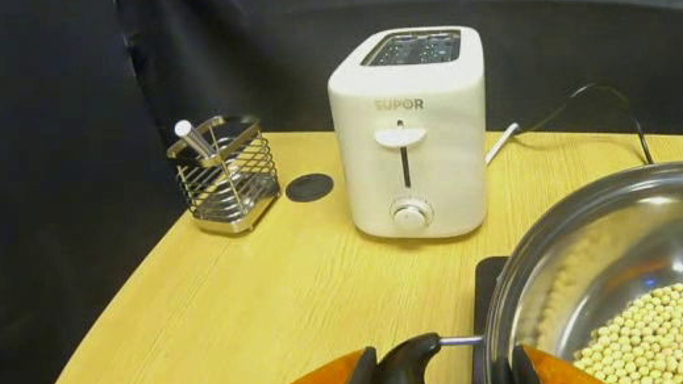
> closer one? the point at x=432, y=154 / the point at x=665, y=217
point at x=665, y=217
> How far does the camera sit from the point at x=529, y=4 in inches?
18.4
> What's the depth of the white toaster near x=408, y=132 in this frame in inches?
11.1
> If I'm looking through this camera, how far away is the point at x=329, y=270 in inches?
13.1
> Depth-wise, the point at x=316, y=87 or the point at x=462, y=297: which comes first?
point at x=462, y=297
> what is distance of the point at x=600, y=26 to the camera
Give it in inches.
17.9
